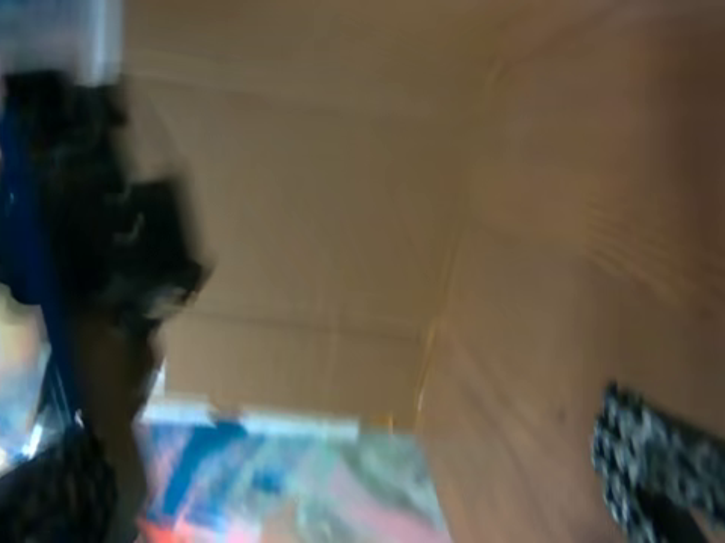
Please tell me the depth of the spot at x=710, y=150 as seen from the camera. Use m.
0.340
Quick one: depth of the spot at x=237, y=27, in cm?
73.4
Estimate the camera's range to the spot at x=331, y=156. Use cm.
80.1
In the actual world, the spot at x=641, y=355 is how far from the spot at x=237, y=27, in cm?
69.0
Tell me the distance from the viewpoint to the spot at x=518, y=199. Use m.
0.621
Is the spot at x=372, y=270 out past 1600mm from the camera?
no
